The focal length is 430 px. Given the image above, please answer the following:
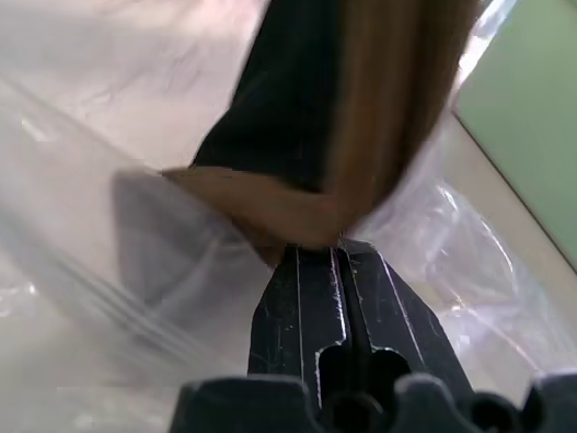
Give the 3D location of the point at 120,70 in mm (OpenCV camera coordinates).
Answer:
(-92, -81, 243)

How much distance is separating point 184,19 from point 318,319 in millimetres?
284

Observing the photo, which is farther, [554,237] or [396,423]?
[554,237]

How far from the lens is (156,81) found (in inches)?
9.70

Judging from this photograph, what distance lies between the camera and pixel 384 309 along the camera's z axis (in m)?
0.07

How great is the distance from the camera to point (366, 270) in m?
0.08

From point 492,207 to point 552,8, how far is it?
12.9 centimetres

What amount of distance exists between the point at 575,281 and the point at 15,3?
36.8cm

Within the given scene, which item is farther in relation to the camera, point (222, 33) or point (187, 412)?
point (222, 33)

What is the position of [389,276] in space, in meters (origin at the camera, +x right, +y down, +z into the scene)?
(0.018, 0.011, 0.077)

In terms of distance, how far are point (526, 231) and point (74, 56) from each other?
29.3cm

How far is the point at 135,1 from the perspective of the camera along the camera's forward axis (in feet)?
0.95

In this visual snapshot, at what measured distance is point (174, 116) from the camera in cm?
22.9

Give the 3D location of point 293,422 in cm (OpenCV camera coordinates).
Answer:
(0.1, 2.6, 5.4)

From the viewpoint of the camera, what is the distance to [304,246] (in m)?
0.09

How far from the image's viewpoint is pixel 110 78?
237 millimetres

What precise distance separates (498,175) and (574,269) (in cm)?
8.2

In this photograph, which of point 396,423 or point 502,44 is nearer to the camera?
point 396,423

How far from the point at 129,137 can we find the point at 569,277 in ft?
0.88

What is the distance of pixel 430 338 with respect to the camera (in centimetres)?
6.5

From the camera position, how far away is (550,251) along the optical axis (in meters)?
0.28
